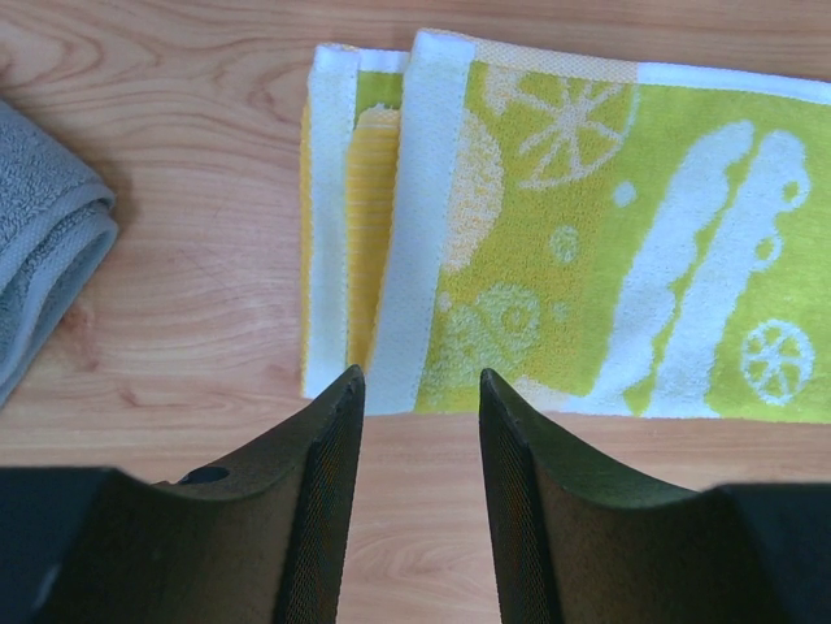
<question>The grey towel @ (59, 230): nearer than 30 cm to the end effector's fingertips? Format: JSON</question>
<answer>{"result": true}</answer>
